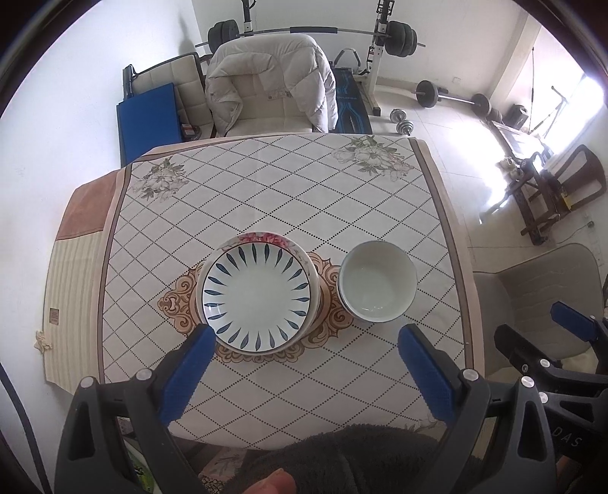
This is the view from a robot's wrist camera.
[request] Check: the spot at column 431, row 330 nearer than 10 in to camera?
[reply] No
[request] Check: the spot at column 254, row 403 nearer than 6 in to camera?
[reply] No
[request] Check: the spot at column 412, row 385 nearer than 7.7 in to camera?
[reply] No
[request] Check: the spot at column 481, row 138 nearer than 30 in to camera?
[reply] No
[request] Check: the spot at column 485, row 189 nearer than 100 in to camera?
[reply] Yes
